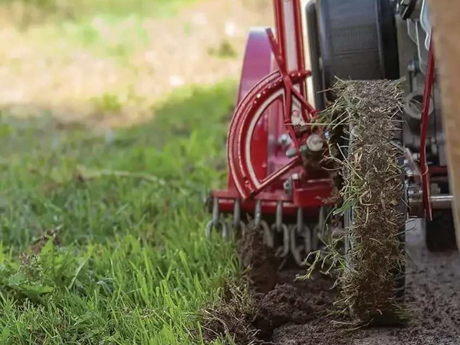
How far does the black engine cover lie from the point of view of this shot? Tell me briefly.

Roughly 2.30 m.

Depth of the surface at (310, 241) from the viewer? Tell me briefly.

2.41 m from the camera.

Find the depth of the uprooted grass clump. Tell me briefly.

About 2.06 m from the camera.

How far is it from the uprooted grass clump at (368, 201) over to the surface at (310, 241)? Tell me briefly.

0.36 m

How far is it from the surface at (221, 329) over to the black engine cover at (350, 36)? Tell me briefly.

Just about 0.44 m.

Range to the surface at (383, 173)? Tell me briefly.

Roughly 2.06 m.

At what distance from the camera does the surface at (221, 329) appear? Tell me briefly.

2.14 m, roughly.

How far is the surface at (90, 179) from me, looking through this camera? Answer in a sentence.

I'd estimate 2.90 m.

